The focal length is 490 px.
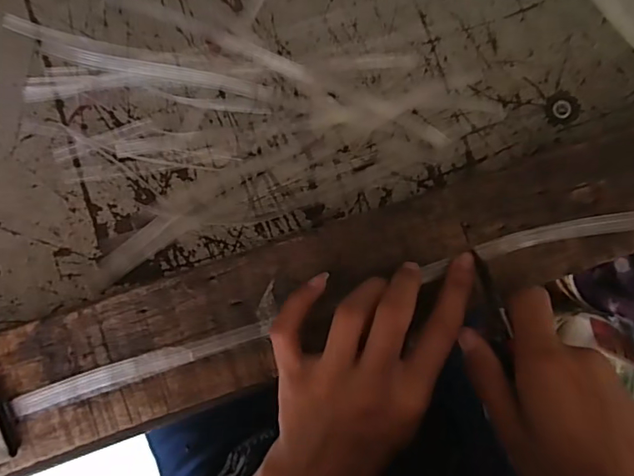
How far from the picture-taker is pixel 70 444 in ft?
0.851

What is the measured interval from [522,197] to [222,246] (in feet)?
0.593

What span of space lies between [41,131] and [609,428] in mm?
346

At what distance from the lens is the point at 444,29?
310mm

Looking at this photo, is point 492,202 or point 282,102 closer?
point 492,202

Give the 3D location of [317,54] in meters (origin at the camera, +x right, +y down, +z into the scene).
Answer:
(0.000, -0.120, 0.309)

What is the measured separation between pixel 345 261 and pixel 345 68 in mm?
131

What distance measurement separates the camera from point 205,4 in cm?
31.0

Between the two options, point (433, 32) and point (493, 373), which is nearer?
point (493, 373)

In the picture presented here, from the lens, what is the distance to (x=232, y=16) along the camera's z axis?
309 mm

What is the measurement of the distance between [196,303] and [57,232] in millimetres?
115

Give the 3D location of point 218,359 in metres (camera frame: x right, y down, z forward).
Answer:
(-0.051, 0.063, 0.261)

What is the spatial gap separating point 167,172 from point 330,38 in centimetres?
13.6

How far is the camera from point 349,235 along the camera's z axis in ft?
0.855

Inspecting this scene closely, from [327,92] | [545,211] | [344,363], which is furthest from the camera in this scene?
[327,92]

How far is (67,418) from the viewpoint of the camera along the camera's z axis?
259 millimetres

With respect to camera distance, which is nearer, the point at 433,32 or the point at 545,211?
the point at 545,211

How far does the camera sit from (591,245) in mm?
265

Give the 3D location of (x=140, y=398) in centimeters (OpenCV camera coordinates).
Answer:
(-9.0, 8.1, 26.0)

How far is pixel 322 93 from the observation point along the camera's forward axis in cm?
30.7

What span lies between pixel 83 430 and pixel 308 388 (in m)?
0.118

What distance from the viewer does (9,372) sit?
256 mm

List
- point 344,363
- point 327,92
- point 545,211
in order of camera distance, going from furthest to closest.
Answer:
point 327,92
point 545,211
point 344,363
